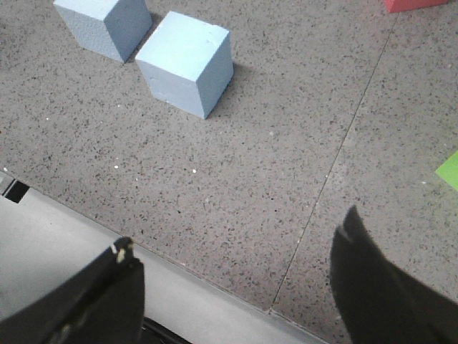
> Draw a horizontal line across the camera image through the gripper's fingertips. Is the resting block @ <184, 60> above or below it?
Above.
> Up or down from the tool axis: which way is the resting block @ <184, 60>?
Up.
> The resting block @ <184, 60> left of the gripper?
Yes.
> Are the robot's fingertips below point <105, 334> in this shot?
No.
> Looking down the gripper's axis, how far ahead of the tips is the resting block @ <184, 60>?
~211 millimeters.
